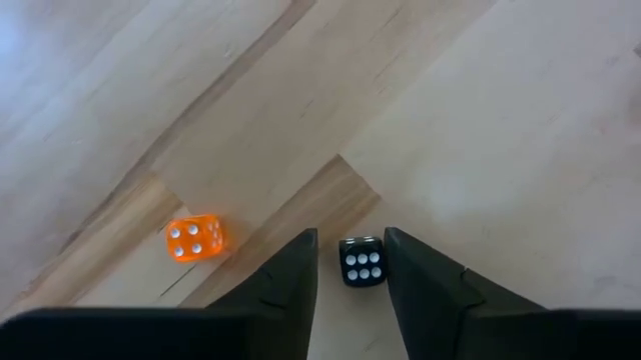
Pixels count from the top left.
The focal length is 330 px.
**I'd like the distance from the camera to the tiny cube at (362, 253). Answer in metres.**
0.100

**How much jaw opening does the tiny cube at (362, 253) require (metres)?**
0.014

